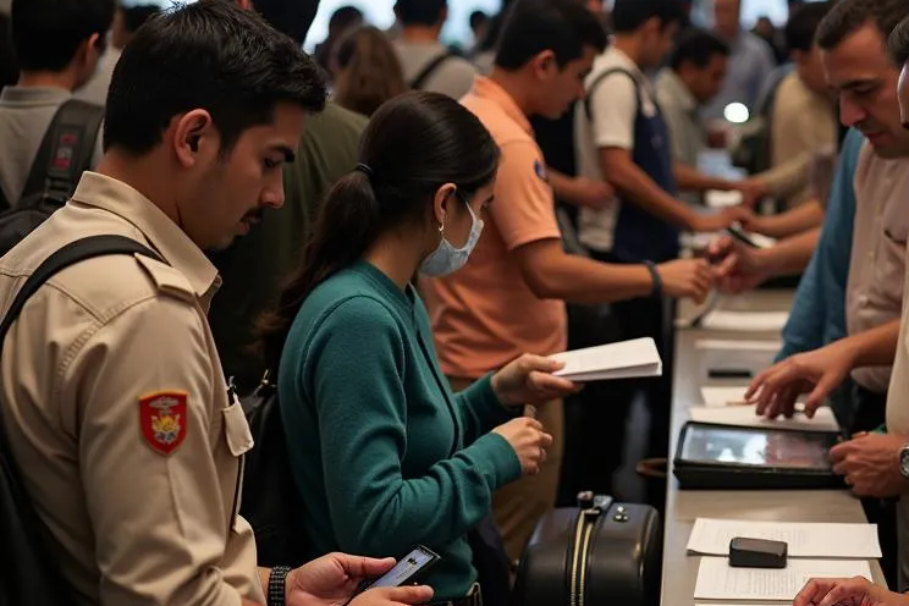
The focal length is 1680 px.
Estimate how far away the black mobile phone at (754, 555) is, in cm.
276.6
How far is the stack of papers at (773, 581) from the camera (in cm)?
270.5
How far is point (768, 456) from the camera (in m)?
3.350
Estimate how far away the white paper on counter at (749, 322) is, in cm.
550.8
